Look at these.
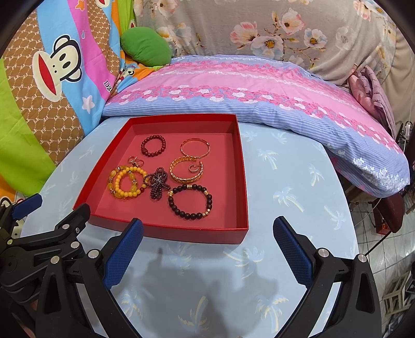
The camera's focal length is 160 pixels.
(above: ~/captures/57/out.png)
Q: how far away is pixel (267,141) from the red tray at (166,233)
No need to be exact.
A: 27 cm.
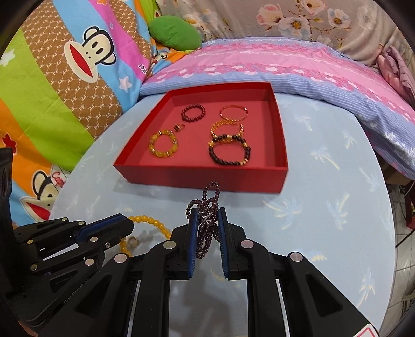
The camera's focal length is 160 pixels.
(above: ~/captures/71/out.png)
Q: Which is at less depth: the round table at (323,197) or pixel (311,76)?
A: The round table at (323,197).
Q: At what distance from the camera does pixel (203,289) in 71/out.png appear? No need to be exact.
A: 14 cm.
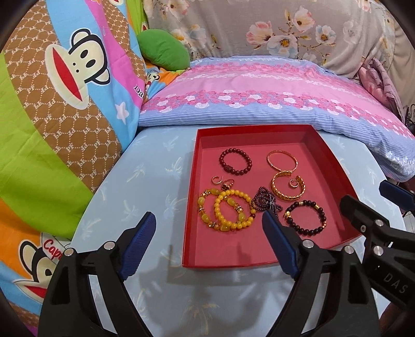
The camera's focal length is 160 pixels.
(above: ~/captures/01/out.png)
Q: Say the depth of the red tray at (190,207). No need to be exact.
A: 19 cm.
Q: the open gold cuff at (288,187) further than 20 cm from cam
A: Yes.
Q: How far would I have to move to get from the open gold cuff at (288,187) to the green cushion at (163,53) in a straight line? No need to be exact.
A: 79 cm.
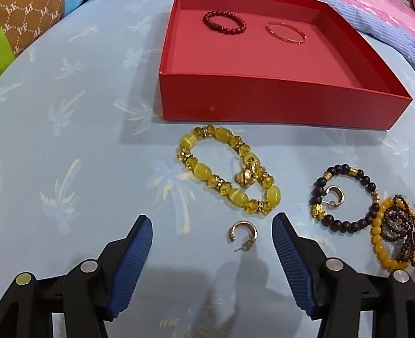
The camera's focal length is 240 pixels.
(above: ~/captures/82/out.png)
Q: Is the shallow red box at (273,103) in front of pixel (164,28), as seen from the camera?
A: Yes.
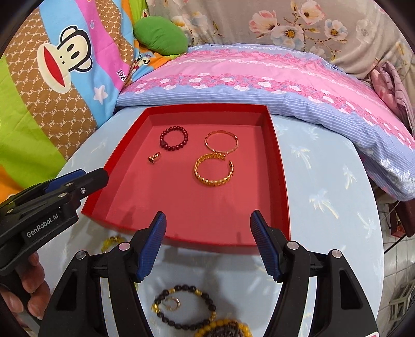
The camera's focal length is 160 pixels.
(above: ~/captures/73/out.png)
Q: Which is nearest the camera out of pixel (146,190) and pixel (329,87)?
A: Pixel (146,190).
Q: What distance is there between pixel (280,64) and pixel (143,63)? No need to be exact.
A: 59 cm.
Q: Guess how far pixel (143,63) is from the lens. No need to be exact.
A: 53 cm.
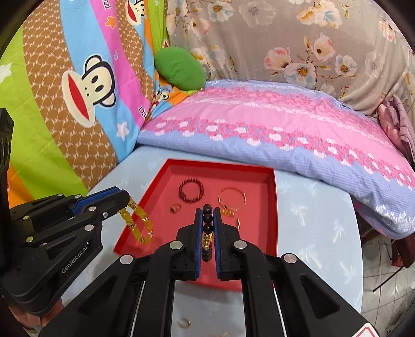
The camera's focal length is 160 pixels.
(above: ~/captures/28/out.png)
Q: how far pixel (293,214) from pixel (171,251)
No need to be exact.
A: 28 cm.
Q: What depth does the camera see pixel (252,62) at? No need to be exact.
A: 83 cm.
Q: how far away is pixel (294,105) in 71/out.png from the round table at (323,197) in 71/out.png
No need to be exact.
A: 22 cm.
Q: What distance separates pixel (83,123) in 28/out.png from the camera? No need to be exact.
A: 31 cm.
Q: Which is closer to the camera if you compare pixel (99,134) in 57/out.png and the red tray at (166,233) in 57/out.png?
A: The red tray at (166,233) in 57/out.png.
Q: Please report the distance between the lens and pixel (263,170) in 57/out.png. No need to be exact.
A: 27 cm.
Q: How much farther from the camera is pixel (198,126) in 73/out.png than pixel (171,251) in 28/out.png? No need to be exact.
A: 24 cm.
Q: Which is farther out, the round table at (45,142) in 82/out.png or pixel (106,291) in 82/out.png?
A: The round table at (45,142) in 82/out.png.
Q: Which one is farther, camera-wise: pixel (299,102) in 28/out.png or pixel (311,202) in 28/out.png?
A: Pixel (299,102) in 28/out.png.
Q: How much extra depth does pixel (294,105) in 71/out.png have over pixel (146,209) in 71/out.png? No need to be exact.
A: 8 cm.
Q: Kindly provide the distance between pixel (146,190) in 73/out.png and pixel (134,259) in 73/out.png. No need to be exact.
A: 17 cm.
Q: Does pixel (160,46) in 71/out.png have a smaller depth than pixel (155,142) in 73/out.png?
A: No.
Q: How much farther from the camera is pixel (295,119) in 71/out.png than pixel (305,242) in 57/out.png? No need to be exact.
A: 19 cm.
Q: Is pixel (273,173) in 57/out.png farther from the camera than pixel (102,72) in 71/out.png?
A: No.
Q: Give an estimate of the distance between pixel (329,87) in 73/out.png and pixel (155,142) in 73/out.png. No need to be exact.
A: 58 cm.
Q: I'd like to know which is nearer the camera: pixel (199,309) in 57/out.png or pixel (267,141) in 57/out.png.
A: Pixel (199,309) in 57/out.png.
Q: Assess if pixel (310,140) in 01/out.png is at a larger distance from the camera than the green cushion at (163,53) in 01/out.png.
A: No.
